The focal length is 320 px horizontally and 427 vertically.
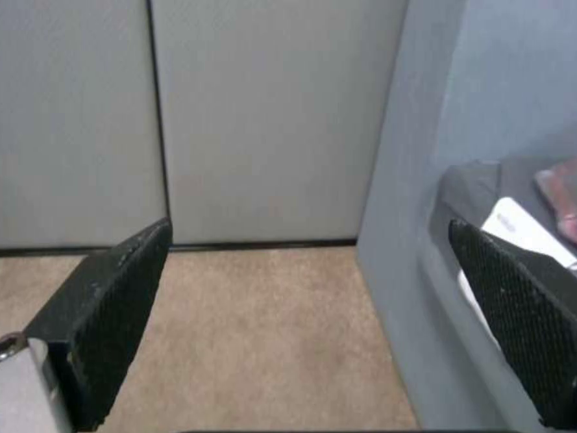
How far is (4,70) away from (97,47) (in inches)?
5.34

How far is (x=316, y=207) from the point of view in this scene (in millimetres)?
716

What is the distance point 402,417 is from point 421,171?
11.42 inches

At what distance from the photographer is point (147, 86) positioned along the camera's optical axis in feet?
1.71

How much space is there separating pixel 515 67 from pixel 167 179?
1.895ft

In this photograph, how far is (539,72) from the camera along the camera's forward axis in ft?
1.42

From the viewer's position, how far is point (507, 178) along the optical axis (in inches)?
14.21

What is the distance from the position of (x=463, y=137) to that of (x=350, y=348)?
12.65 inches

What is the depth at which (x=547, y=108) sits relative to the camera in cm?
45.5

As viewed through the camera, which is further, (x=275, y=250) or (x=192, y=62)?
(x=275, y=250)

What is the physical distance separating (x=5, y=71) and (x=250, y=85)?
1.219 feet

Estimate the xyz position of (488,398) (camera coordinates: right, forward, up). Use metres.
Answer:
(0.222, 0.348, -0.152)

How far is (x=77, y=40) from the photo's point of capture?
46.6cm

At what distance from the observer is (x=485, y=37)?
1.327 ft

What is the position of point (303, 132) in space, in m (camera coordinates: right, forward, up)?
(0.028, 0.621, 0.125)

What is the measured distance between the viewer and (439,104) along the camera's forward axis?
0.44 meters

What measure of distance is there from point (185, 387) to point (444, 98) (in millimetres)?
489

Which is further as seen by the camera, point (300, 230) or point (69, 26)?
point (300, 230)

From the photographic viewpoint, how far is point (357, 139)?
2.148 ft

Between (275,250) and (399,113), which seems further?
(275,250)

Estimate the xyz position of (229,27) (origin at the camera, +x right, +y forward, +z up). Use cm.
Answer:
(-9.6, 50.7, 22.9)
